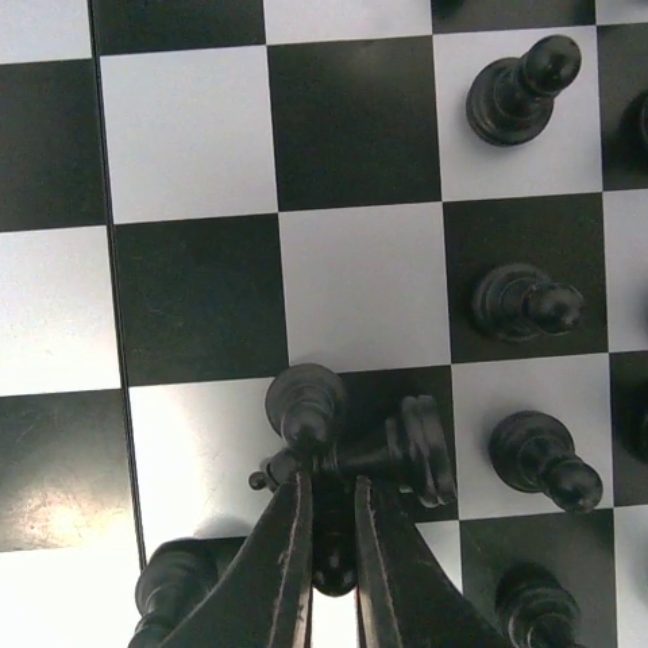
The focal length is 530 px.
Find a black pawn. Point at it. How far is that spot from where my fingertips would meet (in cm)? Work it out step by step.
Where the fingertips would meet: pixel (332, 509), depth ≈ 9.6 cm
Black pawn: pixel (509, 100), depth ≈ 9.1 cm
Ahead = object depth - fingertip depth = 9.1 - 9.6 = -0.5 cm
Right of the fingertips ≈ 3.1 cm
Down from the fingertips ≈ -7.2 cm
Distance = sqrt(ahead^2 + right^2 + down^2) = sqrt((-0.5)^2 + 3.1^2 + (-7.2)^2) = 7.9 cm
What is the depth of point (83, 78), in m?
0.099
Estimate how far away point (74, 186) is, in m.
0.100
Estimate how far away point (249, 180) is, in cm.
10.0
